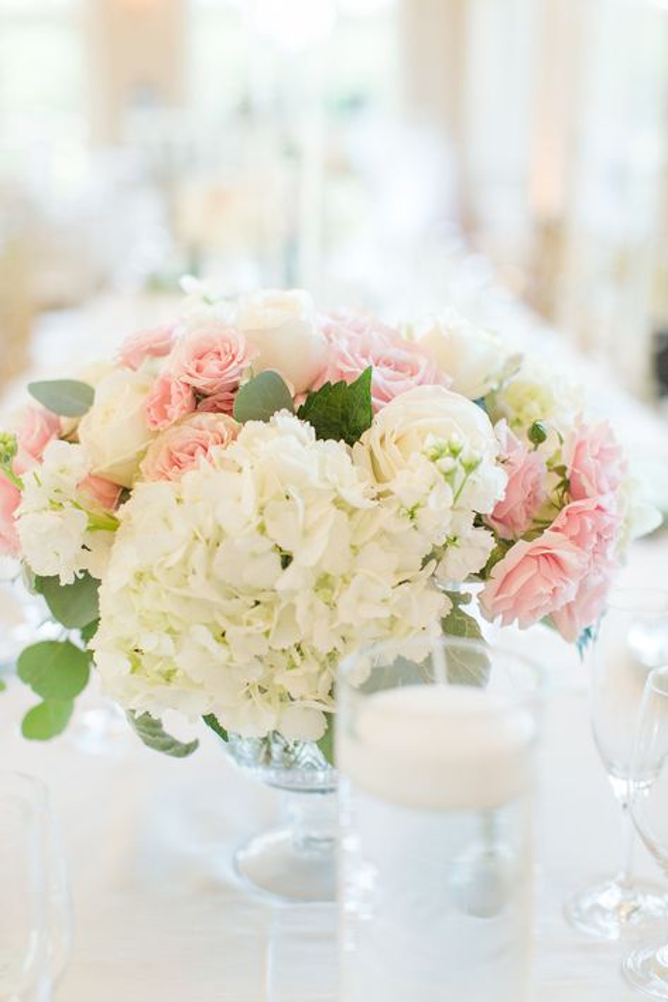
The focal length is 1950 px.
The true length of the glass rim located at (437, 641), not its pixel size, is 3 inches.
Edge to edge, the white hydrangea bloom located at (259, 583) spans 6 inches.
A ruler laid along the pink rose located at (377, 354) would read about 3 inches.
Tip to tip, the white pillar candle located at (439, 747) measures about 3 inches.
